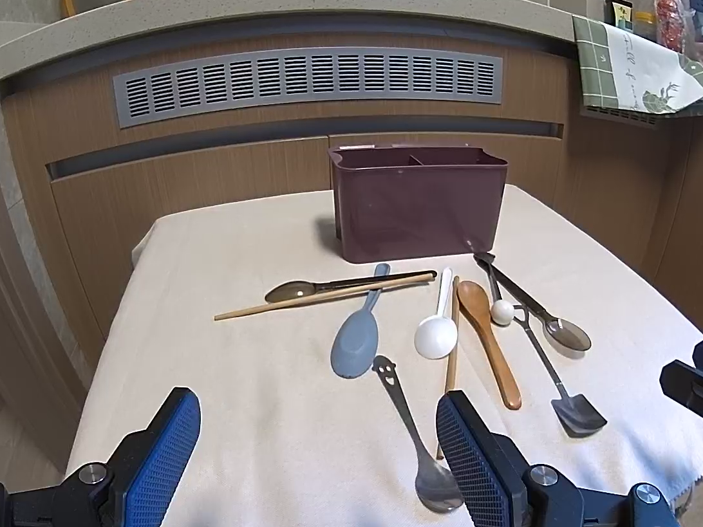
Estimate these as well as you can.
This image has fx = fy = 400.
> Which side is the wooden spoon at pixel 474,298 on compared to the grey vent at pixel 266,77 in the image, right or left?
right
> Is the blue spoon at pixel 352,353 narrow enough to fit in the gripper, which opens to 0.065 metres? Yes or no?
yes
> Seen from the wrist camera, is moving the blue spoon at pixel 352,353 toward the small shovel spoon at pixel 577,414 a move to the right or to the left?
right
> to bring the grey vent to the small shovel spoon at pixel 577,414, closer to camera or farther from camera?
closer
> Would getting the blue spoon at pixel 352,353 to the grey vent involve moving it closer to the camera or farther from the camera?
farther
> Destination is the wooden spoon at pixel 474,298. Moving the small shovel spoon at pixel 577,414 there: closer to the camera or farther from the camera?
farther
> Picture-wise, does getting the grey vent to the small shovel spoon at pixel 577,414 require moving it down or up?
down
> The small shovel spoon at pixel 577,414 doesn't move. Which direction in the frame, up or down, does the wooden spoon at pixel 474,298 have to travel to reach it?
down
